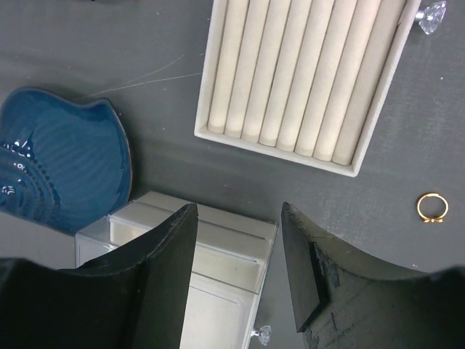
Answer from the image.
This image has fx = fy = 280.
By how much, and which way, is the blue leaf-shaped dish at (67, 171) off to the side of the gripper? left by 7.3 inches
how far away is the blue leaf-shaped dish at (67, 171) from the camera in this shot 12.1 inches
